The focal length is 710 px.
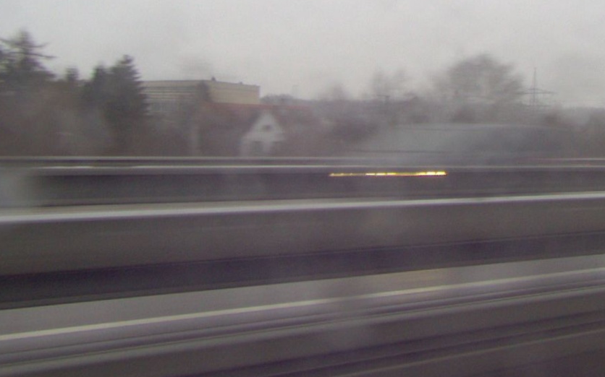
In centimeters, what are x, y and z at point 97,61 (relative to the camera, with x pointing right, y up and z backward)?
(-2157, 1308, -7646)

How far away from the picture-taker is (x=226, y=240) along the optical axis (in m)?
2.81

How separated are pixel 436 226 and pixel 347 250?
19.4 inches

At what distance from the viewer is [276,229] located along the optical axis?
113 inches

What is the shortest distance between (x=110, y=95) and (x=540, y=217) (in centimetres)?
7631

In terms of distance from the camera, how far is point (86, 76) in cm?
7558

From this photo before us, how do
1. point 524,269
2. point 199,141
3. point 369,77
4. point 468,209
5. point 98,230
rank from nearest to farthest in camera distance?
point 98,230 < point 468,209 < point 524,269 < point 199,141 < point 369,77

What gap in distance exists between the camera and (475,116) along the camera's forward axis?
1918 inches

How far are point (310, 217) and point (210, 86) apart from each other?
18225 mm

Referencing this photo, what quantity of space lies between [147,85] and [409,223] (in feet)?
57.9

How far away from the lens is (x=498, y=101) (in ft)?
153

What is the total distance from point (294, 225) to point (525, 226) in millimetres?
1257

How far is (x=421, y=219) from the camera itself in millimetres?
3208

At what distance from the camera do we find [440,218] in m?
3.25

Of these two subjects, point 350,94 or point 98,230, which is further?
point 350,94

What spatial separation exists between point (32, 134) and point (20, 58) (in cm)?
6213

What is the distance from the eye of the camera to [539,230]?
3540 millimetres

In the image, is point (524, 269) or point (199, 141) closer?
point (524, 269)

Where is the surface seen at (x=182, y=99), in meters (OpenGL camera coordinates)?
(-3.39, 2.47, -20.51)

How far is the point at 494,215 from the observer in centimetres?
342

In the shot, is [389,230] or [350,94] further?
[350,94]

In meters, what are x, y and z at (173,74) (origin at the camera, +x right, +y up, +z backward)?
(-3.66, 3.13, -20.46)

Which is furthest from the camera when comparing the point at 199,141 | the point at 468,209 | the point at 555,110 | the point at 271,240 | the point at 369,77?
the point at 369,77
